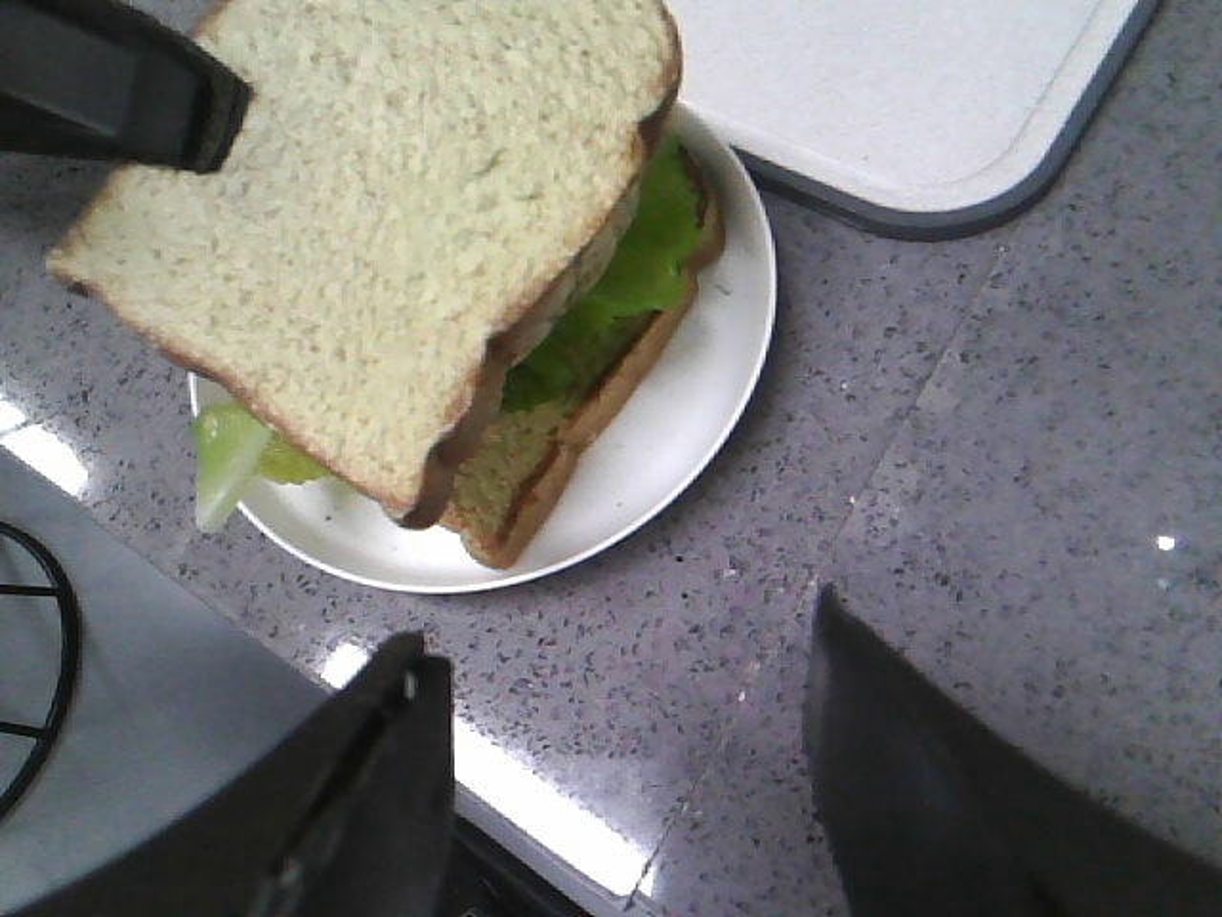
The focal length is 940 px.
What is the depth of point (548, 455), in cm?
26.1
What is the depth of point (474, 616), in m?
0.269
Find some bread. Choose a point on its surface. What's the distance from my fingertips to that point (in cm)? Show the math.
Where the fingertips would meet: at (628, 694), depth ≈ 11.7 cm
Bread: at (422, 190), depth ≈ 22.3 cm
Forward = object depth - fingertip depth = 22.3 - 11.7 = 10.6 cm
Right of the fingertips ≈ -4.6 cm
Down from the fingertips ≈ -9.0 cm
Distance = √(forward² + right² + down²) = √(10.6² + (-4.6)² + (-9.0)²) = 14.6 cm
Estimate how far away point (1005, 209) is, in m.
0.282
